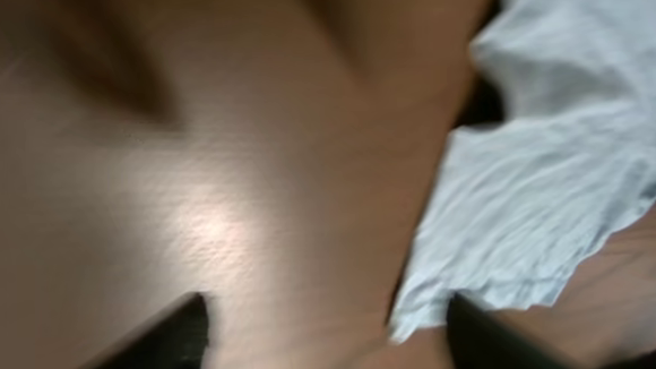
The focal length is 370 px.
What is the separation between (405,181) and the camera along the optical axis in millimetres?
171

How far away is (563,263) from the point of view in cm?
27.4

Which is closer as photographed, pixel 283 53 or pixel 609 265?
pixel 283 53

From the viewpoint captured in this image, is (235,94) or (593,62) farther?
(593,62)

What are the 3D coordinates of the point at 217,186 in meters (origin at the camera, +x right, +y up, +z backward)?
(-0.041, -0.001, -0.136)

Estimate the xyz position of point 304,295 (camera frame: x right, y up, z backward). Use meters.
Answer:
(-0.011, -0.055, -0.182)

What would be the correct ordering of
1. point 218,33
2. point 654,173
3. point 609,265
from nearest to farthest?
point 218,33
point 654,173
point 609,265

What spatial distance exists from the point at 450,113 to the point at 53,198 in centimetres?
15.3

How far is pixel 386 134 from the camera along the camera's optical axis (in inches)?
6.06

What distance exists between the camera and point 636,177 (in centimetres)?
25.4

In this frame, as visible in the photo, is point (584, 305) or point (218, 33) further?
point (584, 305)

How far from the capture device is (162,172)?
12.5 centimetres

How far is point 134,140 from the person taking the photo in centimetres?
11.7

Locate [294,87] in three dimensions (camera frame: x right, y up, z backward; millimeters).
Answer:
(-12, 34, -129)

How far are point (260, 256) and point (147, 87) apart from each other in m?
0.082

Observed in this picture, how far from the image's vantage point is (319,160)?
14.7cm

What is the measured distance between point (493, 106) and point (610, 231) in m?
0.189

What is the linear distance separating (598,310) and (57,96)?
1.451 ft

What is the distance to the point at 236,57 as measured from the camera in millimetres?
117

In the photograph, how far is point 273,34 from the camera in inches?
4.64

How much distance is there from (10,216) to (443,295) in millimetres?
216

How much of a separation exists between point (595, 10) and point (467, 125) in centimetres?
7.8

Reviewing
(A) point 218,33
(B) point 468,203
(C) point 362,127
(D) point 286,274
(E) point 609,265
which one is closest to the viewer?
(A) point 218,33
